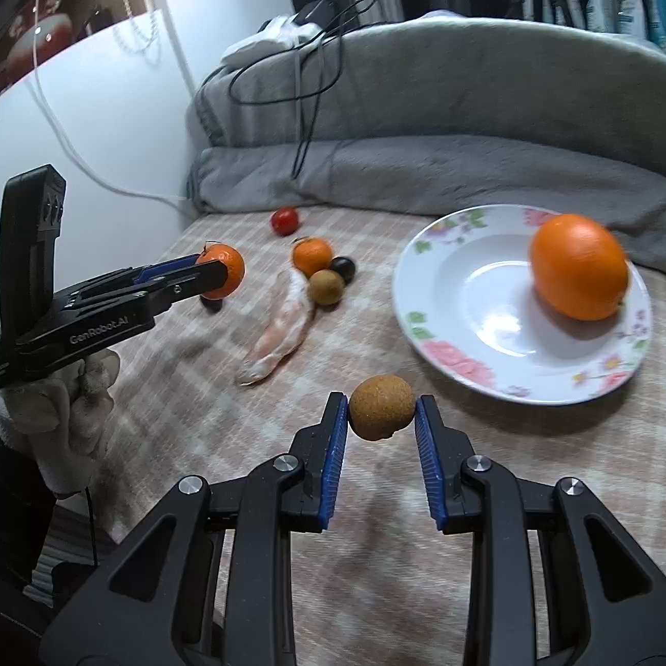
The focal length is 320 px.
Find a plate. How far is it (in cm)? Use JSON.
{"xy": [457, 318], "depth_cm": 20.7}
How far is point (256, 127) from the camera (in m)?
0.369
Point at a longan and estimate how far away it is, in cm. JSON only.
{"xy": [381, 414], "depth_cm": 11.5}
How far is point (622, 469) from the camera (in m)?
0.126
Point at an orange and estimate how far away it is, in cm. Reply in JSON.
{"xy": [579, 267], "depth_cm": 15.5}
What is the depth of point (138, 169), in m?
0.332
